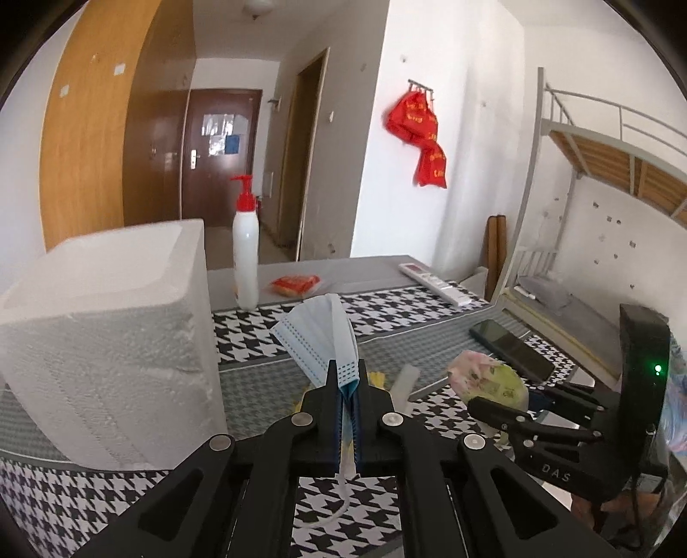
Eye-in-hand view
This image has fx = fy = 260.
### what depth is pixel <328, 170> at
166.1 cm

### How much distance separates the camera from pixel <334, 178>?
160.1 cm

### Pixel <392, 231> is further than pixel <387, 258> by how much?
91.3 cm

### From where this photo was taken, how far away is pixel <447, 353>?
35.9 cm

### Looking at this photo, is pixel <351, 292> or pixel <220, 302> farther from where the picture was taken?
pixel <351, 292>

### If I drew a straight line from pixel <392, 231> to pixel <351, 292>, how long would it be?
122.1 cm

